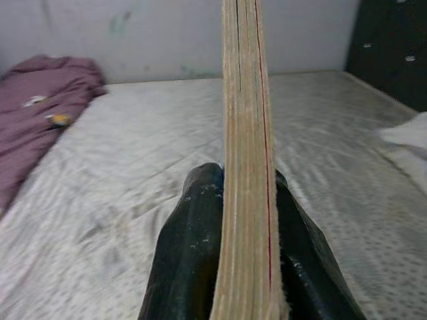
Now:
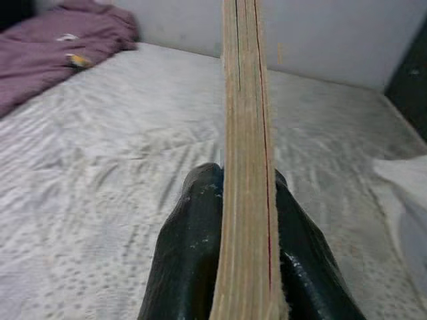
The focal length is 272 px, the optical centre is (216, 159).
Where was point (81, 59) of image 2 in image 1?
[62, 117]
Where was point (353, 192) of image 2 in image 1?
[371, 164]
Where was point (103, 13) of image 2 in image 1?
[61, 66]
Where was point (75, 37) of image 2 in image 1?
[44, 97]
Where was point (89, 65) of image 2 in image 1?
[71, 121]
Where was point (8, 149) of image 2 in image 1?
[39, 230]
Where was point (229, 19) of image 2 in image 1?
moved
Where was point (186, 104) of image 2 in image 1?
[186, 131]
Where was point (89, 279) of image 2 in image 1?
out of view
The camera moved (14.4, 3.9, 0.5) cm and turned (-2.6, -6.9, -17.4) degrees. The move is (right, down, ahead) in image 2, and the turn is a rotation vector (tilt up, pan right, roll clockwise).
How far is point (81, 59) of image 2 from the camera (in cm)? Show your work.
Same point in image 1: (62, 117)
Lens distortion: small
Without the rotation = (62, 117) rotated by (2.6, 6.9, 17.4) degrees = (121, 69)
Shift in x = 121 - 81 = 40 px
Pixels from centre = 121 - 216 = -95 px
Depth = (focal length * move right - pixels from centre * move ahead) / shift = (272 * 14.4 - (-95) * 0.5) / 40 = (3916.8 - (-47.5)) / 40 = 3964.3 / 40 = 99.1 cm
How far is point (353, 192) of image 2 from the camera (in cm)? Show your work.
Same point in image 1: (371, 164)
Lens distortion: small
Without the rotation = (371, 164) rotated by (2.6, 6.9, 17.4) degrees = (409, 207)
Shift in x = 409 - 353 = 56 px
Pixels from centre = 409 - 216 = 193 px
Depth = (focal length * move right - pixels from centre * move ahead) / shift = (272 * 14.4 - 193 * 0.5) / 56 = (3916.8 - 96.5) / 56 = 3820.3 / 56 = 68.2 cm
